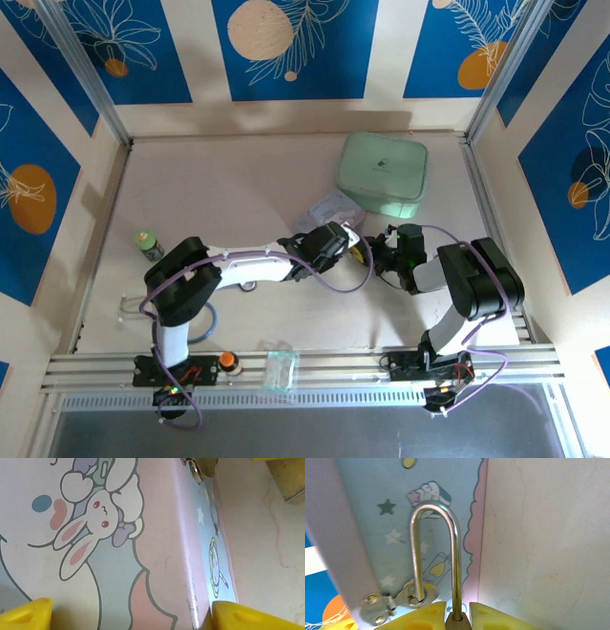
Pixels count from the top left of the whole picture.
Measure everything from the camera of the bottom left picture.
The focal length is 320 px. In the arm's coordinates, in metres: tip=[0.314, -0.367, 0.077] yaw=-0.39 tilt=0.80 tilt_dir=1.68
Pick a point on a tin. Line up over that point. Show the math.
Tin: at (32, 469)
Spot straight below the gripper: (135, 620)
Gap right in the image ≈ -0.030 m
Gap up in the image ≈ 0.047 m
Image right, in the arm's axes = (cos(yaw), sin(yaw)) = (cos(-0.39), sin(-0.39)) = (0.925, -0.380)
Image up, in the arm's axes = (-sin(yaw), cos(yaw)) = (0.380, 0.925)
Move = gap right × image right + gap up × image up = -0.030 × (0.925, -0.380) + 0.047 × (0.380, 0.925) = (-0.010, 0.055) m
Goal = tip + move = (0.314, -0.367) + (-0.010, 0.055) = (0.304, -0.312) m
Distance to move = √((-0.010)² + 0.055²) = 0.056 m
Already lined up (within 0.02 m)? 0.056 ≥ 0.02, so no
